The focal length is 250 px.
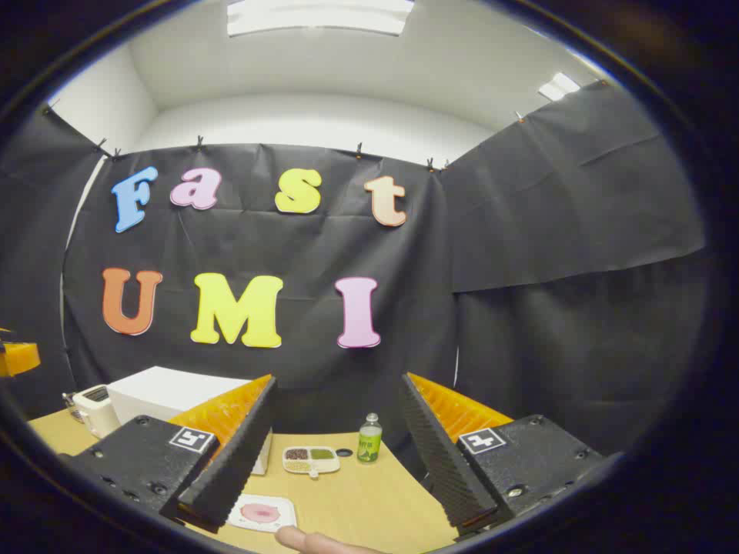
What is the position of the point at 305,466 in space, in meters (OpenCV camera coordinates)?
(-0.146, 0.593, 0.461)

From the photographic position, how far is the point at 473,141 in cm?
172.9

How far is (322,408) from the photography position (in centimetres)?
75.1

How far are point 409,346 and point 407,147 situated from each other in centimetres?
144.0

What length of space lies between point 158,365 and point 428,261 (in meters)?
1.171

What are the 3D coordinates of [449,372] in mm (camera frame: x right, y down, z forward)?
(333, 425, 886)

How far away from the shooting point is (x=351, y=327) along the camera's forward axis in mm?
835

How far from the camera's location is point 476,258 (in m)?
0.856

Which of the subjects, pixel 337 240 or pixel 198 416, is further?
pixel 337 240

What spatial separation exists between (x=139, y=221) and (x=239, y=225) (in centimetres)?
46.3

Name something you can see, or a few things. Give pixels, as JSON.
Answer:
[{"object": "toaster", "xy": [95, 409]}]

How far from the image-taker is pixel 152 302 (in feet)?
2.116

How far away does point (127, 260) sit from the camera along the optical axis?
591mm

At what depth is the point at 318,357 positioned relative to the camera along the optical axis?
31.03 inches

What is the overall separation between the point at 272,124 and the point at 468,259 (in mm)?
1376

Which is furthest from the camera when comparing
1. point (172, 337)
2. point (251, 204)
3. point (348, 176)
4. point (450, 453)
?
point (348, 176)

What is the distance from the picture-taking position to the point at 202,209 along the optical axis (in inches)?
30.44

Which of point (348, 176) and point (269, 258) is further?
point (348, 176)
